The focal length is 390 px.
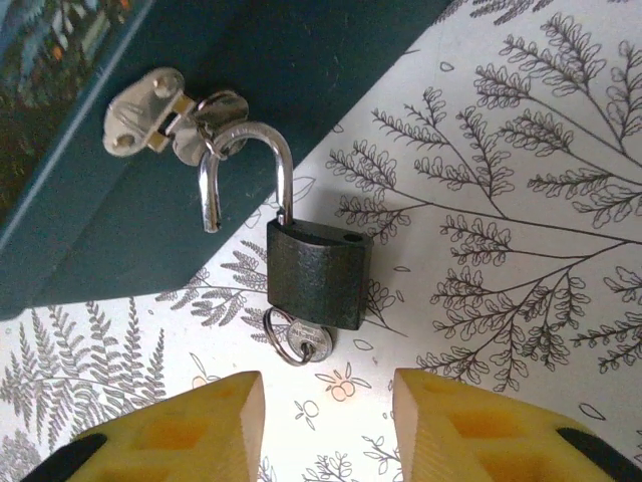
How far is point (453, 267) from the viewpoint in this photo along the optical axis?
111 mm

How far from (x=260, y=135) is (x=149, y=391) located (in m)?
0.13

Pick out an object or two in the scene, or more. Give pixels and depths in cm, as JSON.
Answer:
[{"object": "hasp", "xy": [150, 110], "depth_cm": 7.7}, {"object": "key", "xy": [301, 346], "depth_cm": 13.4}, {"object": "padlock", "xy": [319, 273], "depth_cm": 10.9}, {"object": "blue tin", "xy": [301, 60], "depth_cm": 9.7}]

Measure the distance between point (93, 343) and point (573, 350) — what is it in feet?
0.67

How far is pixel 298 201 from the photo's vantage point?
137 millimetres

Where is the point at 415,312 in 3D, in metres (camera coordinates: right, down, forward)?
(0.027, 0.021, 0.116)

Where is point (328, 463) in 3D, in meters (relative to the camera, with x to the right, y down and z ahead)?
(0.002, 0.074, 0.129)

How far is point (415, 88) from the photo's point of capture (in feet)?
0.39

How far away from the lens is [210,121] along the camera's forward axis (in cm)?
9.0

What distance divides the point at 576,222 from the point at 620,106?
0.095 ft

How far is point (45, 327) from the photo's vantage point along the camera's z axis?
0.709 ft

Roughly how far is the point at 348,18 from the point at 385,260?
6.7 centimetres

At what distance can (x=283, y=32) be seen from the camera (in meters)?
0.09

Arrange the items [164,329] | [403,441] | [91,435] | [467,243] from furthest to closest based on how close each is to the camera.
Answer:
[164,329], [467,243], [403,441], [91,435]

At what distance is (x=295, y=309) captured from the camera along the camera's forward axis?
0.12m

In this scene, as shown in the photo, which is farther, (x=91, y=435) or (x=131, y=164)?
(x=131, y=164)

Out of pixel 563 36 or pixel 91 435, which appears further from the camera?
pixel 563 36

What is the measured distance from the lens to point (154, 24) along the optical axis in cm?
6.7
